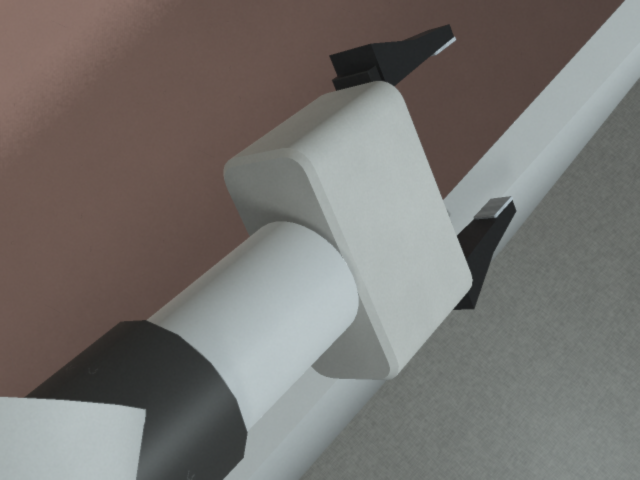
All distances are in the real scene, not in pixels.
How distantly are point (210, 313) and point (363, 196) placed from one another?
7.5 centimetres

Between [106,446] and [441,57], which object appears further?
[441,57]

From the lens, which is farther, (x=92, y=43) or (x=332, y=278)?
(x=92, y=43)

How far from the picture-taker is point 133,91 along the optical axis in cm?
80.5

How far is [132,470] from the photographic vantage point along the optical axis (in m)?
0.23

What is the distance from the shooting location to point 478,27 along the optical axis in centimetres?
81.8

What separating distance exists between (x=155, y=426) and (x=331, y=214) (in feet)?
0.33

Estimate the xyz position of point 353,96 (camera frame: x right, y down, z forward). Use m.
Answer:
(0.012, -0.052, 0.336)

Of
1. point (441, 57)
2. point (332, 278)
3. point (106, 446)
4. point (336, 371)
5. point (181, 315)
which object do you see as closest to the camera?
point (106, 446)

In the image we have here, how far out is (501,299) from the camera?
1619 millimetres

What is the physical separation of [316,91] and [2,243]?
29.6 centimetres

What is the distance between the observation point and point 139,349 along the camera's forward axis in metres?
0.26

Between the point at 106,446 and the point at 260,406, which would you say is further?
the point at 260,406

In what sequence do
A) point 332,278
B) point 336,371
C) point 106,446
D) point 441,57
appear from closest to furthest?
point 106,446 → point 332,278 → point 336,371 → point 441,57

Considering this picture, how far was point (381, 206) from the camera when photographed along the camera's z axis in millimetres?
327

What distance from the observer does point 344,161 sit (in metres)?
0.31

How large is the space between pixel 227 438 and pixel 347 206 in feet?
0.30

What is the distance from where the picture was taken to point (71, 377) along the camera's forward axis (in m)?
0.25

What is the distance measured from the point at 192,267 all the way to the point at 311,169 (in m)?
0.48

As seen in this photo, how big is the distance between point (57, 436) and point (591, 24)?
0.72 meters

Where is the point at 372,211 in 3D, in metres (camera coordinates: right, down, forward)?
(0.018, -0.010, 0.323)

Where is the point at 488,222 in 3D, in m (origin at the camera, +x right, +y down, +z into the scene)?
(0.075, -0.008, 0.412)

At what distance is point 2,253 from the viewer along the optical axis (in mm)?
770
